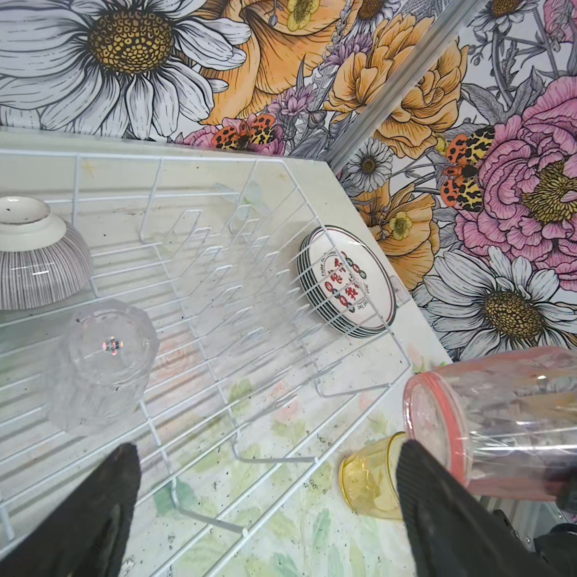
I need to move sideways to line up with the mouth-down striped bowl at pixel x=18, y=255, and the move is 0.202 metres to the left.
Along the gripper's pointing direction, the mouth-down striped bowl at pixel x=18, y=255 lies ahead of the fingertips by 0.185 metres.
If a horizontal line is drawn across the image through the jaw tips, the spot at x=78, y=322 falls above it.
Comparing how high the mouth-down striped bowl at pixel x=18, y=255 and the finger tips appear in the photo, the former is higher.
